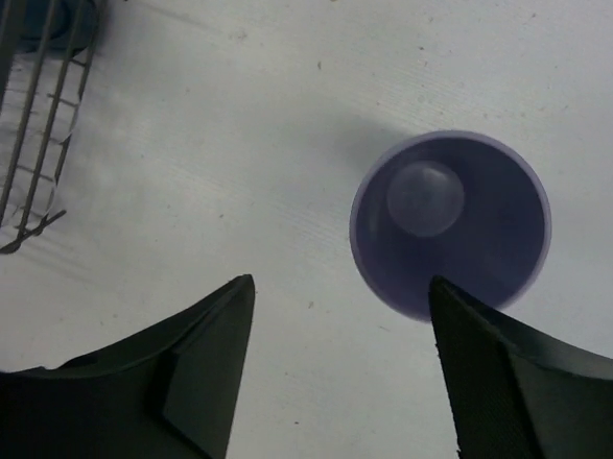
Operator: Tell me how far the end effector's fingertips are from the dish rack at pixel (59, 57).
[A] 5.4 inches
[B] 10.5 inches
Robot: [B] 10.5 inches
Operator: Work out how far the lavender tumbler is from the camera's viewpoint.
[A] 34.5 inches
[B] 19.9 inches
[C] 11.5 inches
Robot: [C] 11.5 inches
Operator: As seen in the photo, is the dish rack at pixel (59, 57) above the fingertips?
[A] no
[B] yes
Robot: [B] yes
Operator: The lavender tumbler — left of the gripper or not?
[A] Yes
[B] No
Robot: [B] No
